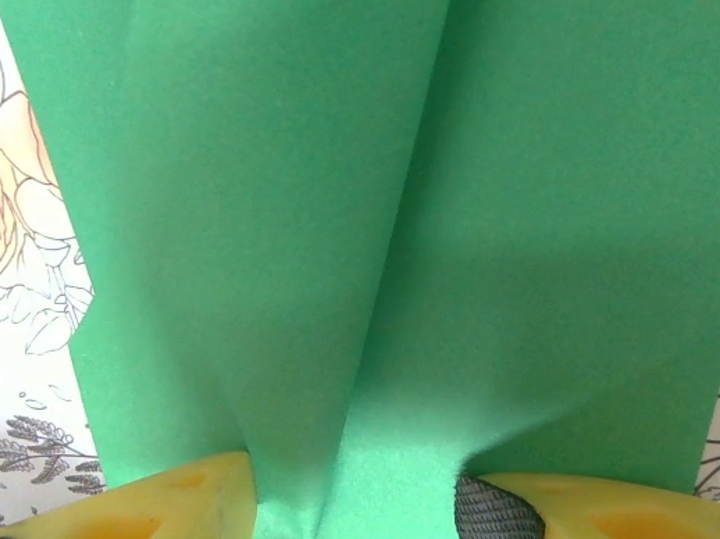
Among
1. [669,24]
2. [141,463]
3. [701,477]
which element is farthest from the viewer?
[141,463]

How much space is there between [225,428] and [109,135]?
0.051 meters

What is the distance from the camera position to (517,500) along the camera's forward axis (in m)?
0.075

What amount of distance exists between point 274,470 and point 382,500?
20 millimetres

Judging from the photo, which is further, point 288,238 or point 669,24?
point 288,238

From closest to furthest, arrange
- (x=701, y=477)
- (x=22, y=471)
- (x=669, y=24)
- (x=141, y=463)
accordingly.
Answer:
(x=669, y=24) → (x=701, y=477) → (x=141, y=463) → (x=22, y=471)

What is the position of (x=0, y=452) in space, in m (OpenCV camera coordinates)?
(-0.087, 0.044, 0.133)

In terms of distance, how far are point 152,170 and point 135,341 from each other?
0.101ft

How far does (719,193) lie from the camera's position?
0.058 metres

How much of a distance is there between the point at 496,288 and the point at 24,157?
7.7cm

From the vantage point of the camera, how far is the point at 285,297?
0.079 m

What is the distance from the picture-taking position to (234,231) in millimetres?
77

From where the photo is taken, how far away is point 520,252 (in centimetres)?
6.8

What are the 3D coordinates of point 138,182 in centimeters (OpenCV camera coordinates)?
(-3.2, -1.3, 8.0)

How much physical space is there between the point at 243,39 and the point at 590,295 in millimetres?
53

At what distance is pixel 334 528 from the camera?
0.103 metres

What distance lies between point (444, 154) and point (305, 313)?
0.101 ft

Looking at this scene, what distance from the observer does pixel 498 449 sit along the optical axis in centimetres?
8.2

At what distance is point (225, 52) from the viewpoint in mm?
67

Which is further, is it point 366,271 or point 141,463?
point 141,463

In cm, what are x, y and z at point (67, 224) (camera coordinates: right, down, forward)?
(-4.9, -0.8, 9.2)

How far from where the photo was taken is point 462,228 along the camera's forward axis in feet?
0.226

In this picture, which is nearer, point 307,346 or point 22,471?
point 307,346
